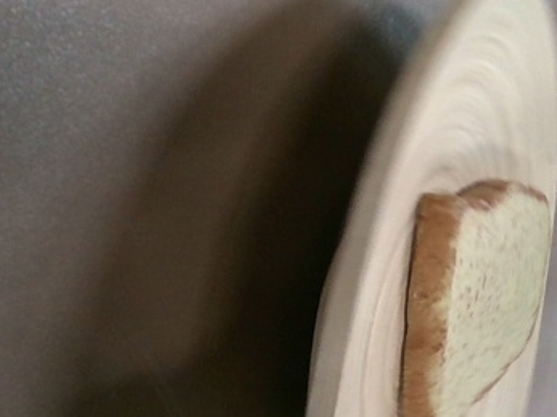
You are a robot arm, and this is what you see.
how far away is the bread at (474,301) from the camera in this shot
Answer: 9.2 in
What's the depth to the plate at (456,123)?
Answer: 8.9 in
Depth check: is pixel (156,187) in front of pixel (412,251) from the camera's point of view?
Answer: Yes
